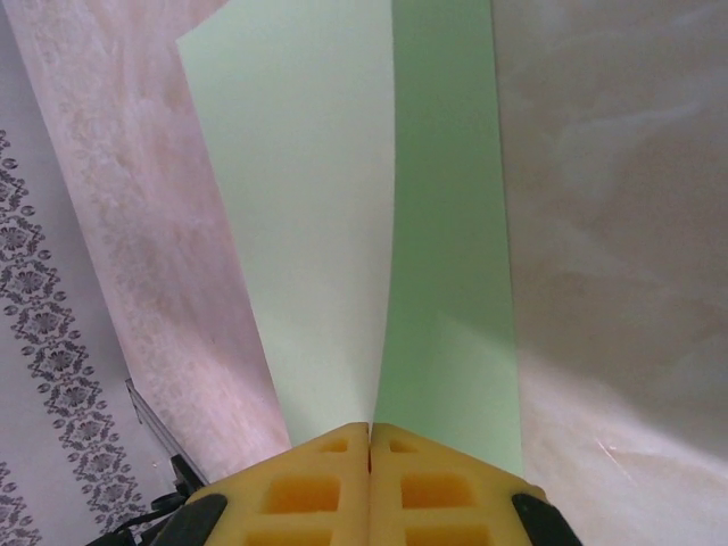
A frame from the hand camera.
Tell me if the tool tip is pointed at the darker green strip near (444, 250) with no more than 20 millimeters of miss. nope
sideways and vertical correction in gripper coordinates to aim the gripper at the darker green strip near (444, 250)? It's 1.9 centimeters right and 3.1 centimeters up.
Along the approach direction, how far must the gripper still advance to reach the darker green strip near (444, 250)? That'd be 3.1 centimeters.
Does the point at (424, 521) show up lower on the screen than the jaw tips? Yep.
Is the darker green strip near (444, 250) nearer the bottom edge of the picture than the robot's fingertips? Nope.
